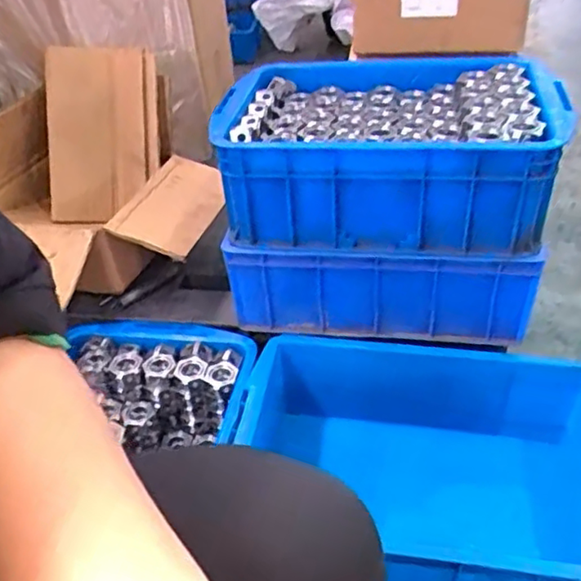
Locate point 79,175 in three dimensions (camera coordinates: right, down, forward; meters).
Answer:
(-0.380, -0.207, 1.129)

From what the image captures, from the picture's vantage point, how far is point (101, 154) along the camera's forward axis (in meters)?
1.124

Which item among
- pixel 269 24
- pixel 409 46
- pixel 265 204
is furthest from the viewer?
pixel 269 24

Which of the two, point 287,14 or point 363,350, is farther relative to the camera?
point 287,14

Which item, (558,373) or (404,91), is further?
(404,91)

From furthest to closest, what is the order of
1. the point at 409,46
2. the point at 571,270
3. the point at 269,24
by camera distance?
1. the point at 269,24
2. the point at 571,270
3. the point at 409,46

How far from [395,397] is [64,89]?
79.2cm

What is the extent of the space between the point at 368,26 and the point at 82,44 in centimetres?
51.6

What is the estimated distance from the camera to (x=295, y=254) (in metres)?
0.819

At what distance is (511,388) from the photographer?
0.852m

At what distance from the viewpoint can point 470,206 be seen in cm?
76.3

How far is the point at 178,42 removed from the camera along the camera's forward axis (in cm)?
129.3

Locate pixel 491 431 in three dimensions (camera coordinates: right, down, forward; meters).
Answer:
(0.289, 0.203, 0.906)

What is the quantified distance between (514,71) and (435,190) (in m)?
0.252

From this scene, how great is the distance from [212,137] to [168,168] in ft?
1.125

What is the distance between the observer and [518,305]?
2.690 ft

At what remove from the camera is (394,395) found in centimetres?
90.9

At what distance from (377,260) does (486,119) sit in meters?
0.215

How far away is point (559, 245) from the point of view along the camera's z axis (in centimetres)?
134.7

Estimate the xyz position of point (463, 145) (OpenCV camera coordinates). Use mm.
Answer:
(191, -160, 703)

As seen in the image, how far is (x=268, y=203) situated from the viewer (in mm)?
809

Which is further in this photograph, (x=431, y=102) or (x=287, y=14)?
(x=287, y=14)

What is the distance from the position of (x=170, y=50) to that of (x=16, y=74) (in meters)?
0.298
